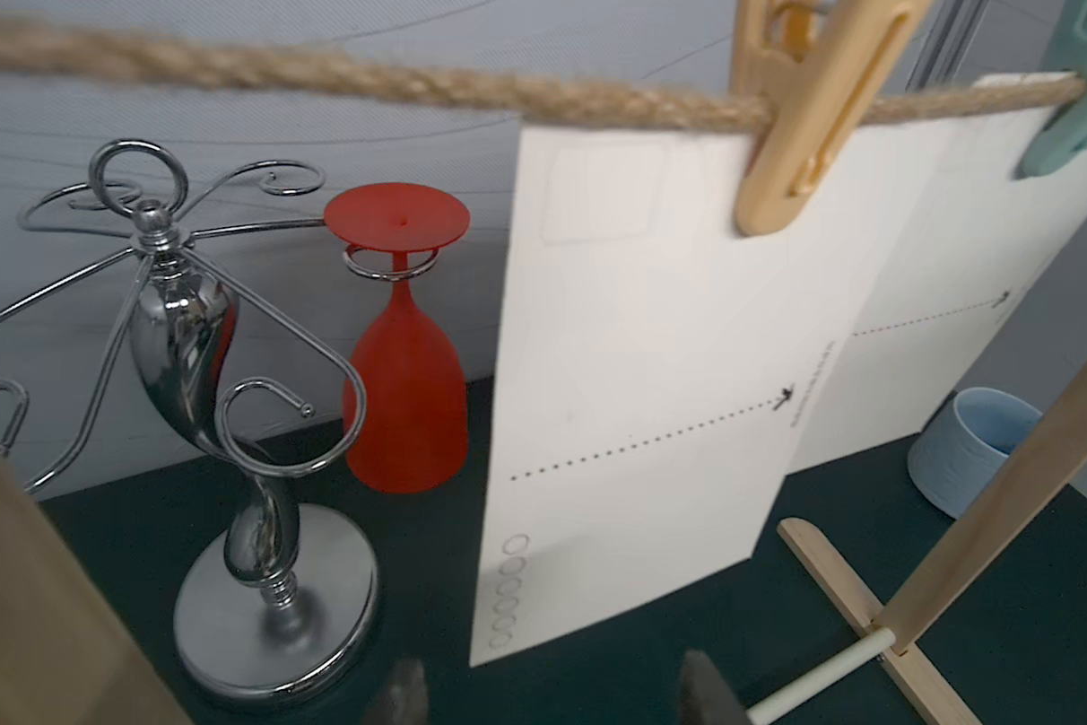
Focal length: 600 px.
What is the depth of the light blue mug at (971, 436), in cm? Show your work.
True size ≈ 12.5 cm
Opposite edges: (924, 494), (1007, 393)
Size in the image = sqrt((1007 - 924)^2 + (494 - 393)^2) = 131 px
Distance = focal length * true size / size in the image = 600 * 12.5 / 131 = 57.3 cm
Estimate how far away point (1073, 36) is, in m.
0.128
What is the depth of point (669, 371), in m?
0.127
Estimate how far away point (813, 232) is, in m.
0.120
